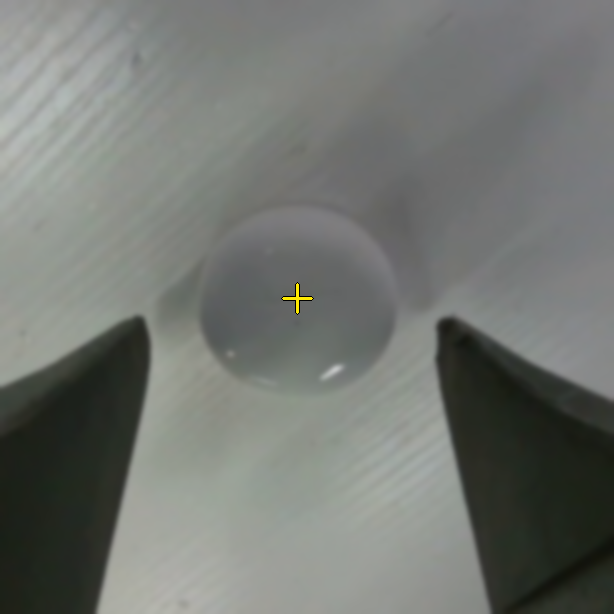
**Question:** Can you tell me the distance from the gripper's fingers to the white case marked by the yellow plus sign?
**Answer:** 1.2cm.

